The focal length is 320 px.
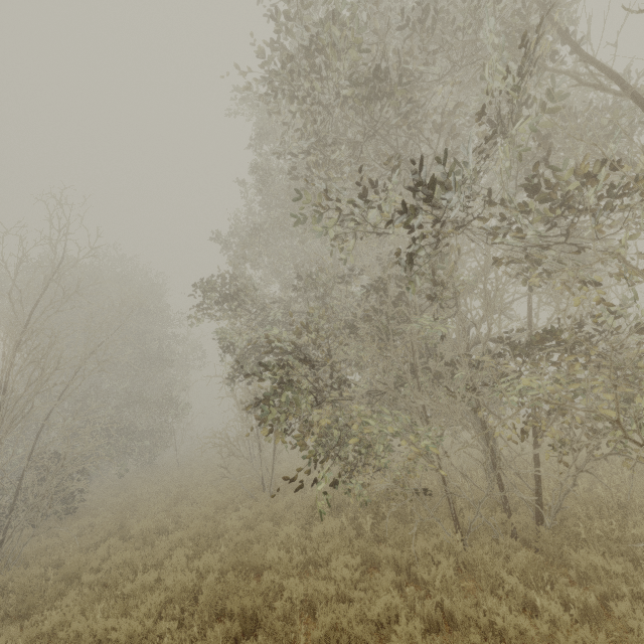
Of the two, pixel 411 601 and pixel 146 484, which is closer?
pixel 411 601

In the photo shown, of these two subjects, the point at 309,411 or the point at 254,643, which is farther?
the point at 309,411

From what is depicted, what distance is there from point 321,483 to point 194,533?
203 inches

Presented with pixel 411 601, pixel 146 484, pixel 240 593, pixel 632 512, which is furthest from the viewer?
pixel 146 484

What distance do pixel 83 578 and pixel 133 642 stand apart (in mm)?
3802

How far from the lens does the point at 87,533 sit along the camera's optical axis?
11.1 m

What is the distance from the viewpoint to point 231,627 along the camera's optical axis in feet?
16.7

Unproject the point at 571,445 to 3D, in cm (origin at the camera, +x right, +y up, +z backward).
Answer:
(451, -223, -584)

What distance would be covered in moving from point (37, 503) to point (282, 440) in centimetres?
760

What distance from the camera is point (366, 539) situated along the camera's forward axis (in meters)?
7.38

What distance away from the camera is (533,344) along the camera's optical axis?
5.96 metres

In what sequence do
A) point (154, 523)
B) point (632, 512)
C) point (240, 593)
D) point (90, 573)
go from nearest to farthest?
point (240, 593) < point (632, 512) < point (90, 573) < point (154, 523)

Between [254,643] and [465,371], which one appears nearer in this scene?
[254,643]

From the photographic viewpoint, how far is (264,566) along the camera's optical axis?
23.5 feet

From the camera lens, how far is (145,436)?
21.9 meters

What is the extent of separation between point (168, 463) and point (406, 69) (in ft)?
88.1

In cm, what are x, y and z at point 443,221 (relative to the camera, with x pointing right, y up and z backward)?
(158, 130, -419)

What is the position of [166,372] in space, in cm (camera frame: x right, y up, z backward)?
(-1083, -354, -2244)

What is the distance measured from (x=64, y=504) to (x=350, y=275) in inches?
677

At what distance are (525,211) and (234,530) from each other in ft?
32.7

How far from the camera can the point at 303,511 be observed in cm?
935

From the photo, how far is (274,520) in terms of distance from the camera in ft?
30.4

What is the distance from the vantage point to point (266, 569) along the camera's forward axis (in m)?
6.62
